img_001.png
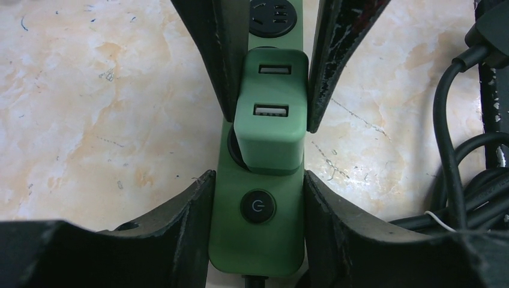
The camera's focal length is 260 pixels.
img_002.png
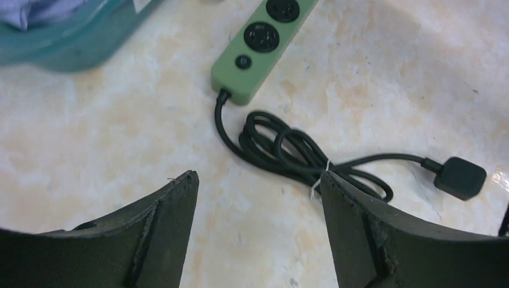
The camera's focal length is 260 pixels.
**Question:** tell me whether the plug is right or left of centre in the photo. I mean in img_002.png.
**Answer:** right

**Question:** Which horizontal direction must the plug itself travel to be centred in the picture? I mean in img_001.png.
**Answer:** left

